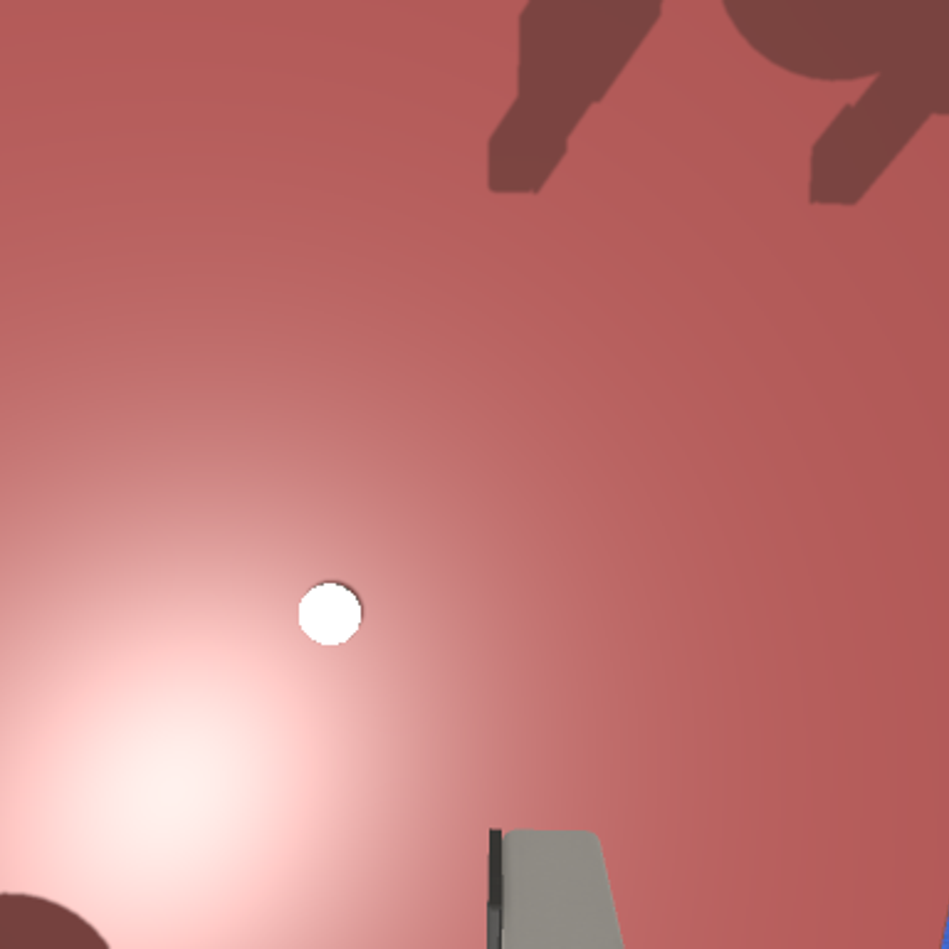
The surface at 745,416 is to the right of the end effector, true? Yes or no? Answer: Yes.
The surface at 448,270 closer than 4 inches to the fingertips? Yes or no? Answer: No.
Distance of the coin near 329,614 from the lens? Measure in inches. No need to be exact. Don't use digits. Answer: Fourteen inches.
